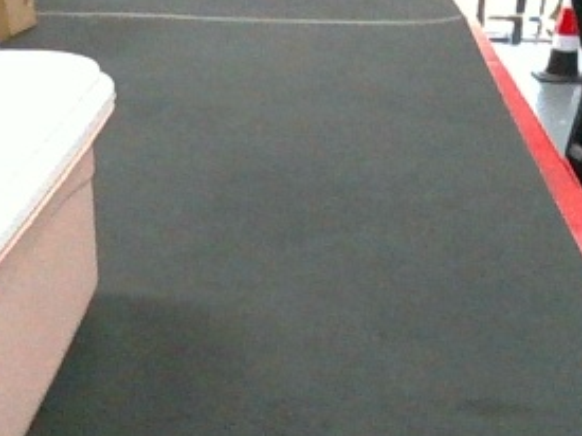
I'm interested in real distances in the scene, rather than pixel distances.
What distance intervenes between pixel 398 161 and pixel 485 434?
464 mm

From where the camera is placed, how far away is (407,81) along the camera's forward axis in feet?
3.91

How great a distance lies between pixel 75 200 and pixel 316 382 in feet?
0.58

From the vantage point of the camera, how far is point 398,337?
558 mm

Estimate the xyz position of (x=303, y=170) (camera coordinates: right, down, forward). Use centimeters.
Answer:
(1.2, -4.6, 86.4)

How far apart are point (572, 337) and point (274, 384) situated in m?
0.21

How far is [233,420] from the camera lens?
0.47 metres

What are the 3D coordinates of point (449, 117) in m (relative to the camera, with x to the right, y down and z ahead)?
(0.188, -0.117, 1.036)

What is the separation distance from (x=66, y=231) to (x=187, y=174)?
0.37 meters

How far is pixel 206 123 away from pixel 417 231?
0.37 m

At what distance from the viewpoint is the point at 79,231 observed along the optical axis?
51.4 cm

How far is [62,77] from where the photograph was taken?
0.52m

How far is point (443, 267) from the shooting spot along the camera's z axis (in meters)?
0.66

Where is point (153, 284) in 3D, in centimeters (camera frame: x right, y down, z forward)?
(-10.2, 5.0, 62.2)

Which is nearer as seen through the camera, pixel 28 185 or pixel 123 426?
pixel 28 185

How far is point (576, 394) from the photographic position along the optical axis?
49.8 cm

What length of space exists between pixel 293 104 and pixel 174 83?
187 mm

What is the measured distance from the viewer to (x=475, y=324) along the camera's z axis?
57.6 centimetres

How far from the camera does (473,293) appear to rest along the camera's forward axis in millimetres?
621
